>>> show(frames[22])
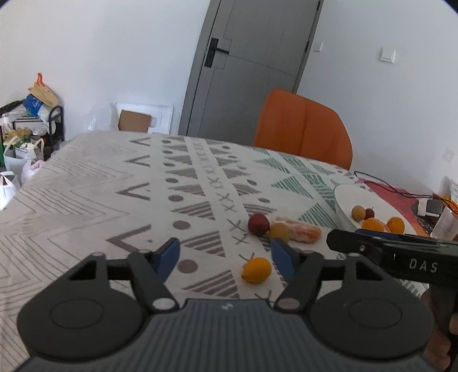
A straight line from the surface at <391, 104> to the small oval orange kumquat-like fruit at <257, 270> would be 1.118 metres long.
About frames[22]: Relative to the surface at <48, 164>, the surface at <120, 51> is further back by 0.887 metres.
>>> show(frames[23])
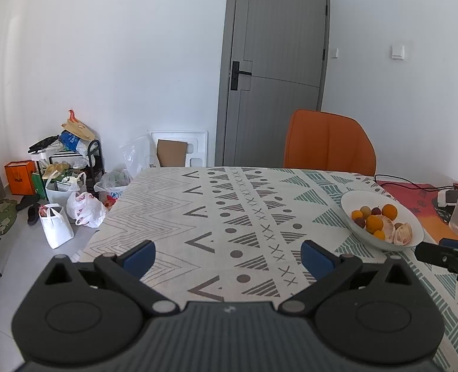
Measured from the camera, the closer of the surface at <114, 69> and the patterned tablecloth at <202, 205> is the patterned tablecloth at <202, 205>.
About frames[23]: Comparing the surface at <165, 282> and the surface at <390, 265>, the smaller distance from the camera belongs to the surface at <390, 265>.
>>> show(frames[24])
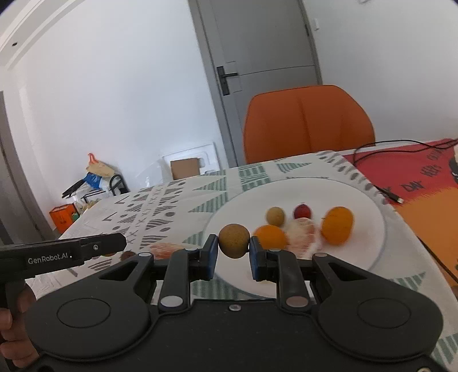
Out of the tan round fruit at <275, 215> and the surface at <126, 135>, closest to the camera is the tan round fruit at <275, 215>.
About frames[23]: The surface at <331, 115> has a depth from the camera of 0.885 metres.
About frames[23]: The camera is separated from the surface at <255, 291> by 0.253 metres.
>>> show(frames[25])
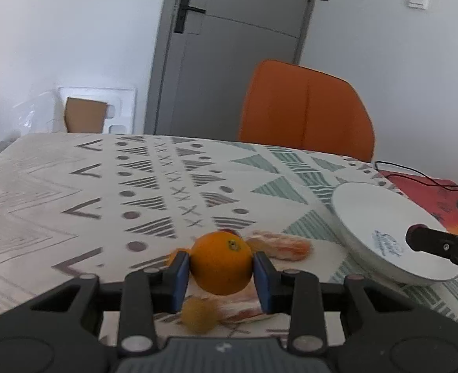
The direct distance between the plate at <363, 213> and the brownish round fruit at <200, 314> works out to 0.286 metres.
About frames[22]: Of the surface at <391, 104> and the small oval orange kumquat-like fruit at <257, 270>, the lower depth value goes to the small oval orange kumquat-like fruit at <257, 270>.
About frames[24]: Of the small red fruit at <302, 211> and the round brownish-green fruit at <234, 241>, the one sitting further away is the small red fruit.
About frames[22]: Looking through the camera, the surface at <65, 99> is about 1.168 metres away.
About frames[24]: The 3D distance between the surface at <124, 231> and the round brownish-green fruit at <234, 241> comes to 0.309 metres.
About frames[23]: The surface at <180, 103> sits 1.583 metres from the camera.
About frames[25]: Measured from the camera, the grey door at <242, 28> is 1.495 metres away.
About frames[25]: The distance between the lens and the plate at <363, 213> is 0.376 metres.
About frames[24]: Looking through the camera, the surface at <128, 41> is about 1.269 metres away.
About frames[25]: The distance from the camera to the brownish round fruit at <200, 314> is 0.185 metres.
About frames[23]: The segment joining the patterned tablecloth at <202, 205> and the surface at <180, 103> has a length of 1.384 metres.
